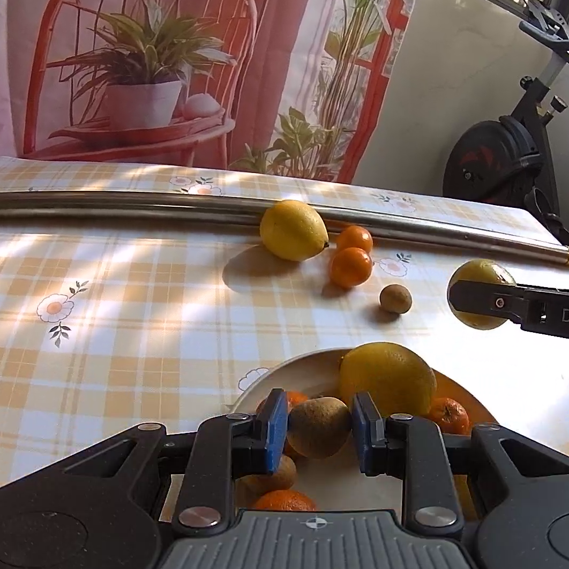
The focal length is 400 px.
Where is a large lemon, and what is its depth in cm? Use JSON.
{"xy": [293, 232], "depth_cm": 34.8}
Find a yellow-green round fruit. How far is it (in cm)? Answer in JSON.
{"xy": [480, 269], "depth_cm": 22.7}
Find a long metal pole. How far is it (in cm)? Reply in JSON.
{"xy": [31, 203], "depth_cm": 31.9}
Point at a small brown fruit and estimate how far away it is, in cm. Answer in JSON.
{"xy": [320, 424], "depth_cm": 13.5}
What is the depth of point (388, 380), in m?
0.23
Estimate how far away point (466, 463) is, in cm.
9.3
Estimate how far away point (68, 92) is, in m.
0.46
